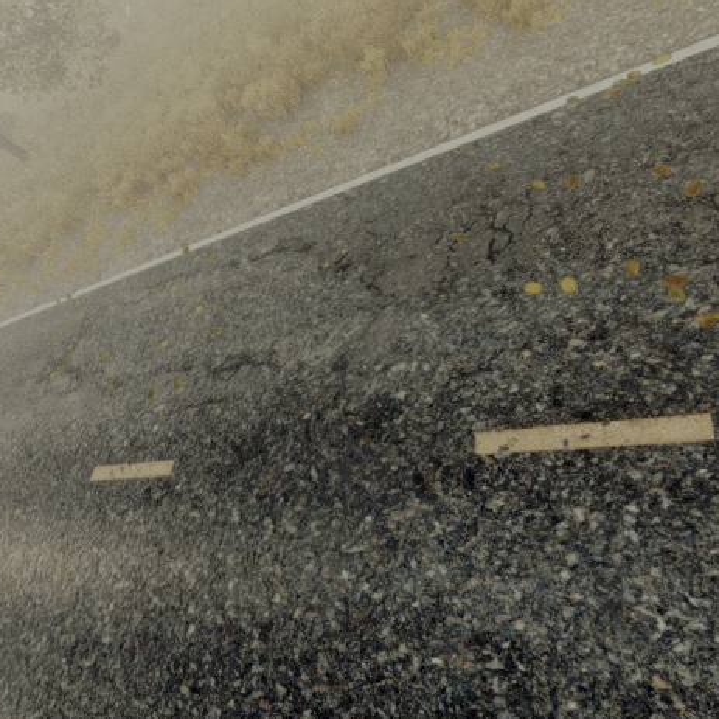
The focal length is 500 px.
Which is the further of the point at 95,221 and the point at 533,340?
the point at 95,221

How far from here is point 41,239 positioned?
39.6ft

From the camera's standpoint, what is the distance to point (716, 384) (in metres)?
3.06

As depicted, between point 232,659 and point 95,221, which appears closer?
point 232,659

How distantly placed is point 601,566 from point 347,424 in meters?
2.30

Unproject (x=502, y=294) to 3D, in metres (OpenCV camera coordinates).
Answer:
(1.23, -0.56, 4.24)

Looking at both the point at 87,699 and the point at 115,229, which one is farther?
the point at 115,229

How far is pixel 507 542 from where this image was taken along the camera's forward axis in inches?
130

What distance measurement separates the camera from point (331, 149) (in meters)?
7.32

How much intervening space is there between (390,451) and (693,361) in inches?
89.0

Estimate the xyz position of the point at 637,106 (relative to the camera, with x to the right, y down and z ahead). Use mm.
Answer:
(2527, -2292, 4489)

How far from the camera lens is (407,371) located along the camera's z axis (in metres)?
4.39

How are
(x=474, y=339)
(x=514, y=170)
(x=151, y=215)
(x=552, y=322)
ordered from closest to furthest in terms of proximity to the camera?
(x=552, y=322) → (x=474, y=339) → (x=514, y=170) → (x=151, y=215)

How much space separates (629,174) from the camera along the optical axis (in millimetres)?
4152

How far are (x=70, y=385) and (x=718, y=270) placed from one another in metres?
8.19

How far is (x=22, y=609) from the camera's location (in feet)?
19.1

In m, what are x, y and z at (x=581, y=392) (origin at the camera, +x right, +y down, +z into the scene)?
(1.58, 0.24, 3.49)

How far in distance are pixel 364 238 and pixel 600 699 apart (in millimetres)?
4587

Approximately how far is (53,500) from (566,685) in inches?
249

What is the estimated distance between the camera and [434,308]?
4.58 m

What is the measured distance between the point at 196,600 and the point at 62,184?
13208 millimetres

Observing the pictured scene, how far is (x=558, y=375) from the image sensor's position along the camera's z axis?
3638mm

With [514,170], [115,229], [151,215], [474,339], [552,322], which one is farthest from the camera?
[115,229]
